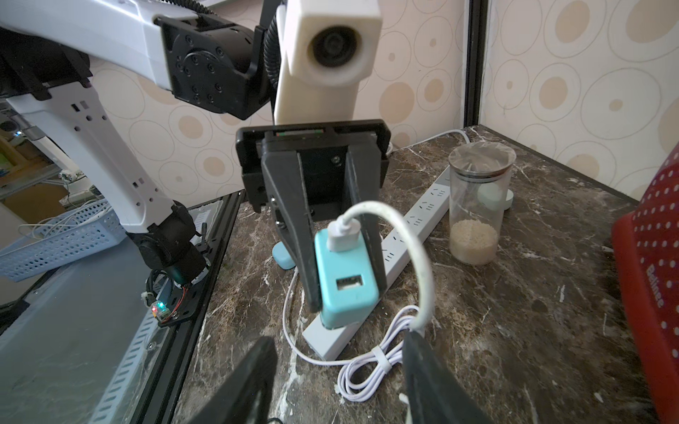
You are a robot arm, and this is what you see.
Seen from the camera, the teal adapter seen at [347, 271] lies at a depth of 11 cm.
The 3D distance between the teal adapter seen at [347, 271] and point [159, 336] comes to 46 cm.
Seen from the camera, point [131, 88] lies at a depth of 57 cm.
